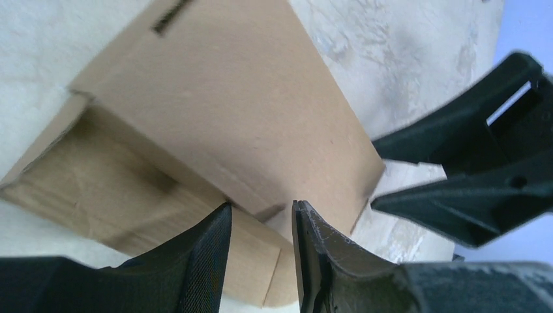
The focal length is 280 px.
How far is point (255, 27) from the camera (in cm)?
12.9
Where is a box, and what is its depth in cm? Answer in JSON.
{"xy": [218, 122], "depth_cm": 12.3}
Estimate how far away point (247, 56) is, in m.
0.128
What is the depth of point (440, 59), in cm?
37.7
